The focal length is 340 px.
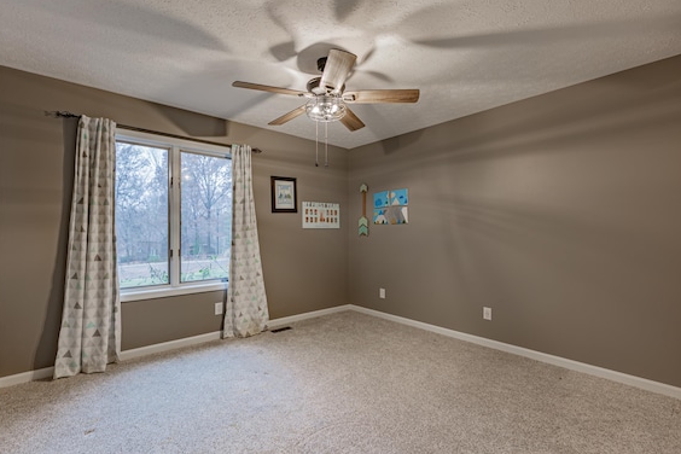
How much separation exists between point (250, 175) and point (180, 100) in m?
0.99

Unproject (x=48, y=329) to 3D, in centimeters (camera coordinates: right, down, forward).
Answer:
(-233, 81, 263)

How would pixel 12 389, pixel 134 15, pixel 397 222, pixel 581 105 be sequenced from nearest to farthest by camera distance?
pixel 134 15, pixel 12 389, pixel 581 105, pixel 397 222

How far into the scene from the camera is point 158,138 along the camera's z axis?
323 cm

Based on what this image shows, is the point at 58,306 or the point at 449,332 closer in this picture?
the point at 58,306

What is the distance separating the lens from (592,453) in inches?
70.0

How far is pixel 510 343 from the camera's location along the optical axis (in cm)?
323

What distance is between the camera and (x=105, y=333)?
277cm

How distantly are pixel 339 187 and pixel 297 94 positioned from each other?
8.28ft

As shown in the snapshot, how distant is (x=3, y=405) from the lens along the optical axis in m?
2.18

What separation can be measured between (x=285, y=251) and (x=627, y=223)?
3301 millimetres

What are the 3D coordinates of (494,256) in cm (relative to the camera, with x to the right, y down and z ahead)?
(152, 29, 336)

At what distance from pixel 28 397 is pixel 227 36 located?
280 cm

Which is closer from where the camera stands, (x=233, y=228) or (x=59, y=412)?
(x=59, y=412)

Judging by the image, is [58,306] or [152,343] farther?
[152,343]

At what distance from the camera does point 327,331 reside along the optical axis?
3.85 metres

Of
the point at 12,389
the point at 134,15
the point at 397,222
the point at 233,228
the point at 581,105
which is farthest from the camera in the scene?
the point at 397,222

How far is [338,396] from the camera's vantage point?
7.74ft

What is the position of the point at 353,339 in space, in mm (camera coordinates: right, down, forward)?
(132, 1200, 3564)

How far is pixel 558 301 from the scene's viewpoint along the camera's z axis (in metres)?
2.94

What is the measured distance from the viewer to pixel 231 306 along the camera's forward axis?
3.59 meters

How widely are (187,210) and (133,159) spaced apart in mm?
677

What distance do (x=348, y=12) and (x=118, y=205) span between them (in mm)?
2603
